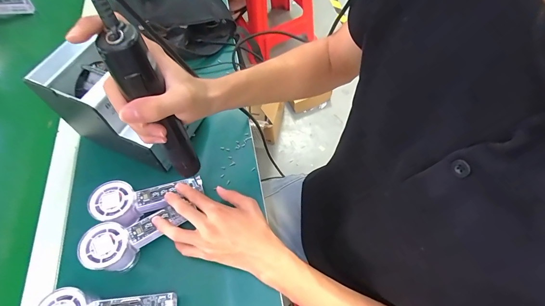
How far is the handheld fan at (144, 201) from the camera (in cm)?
42.6
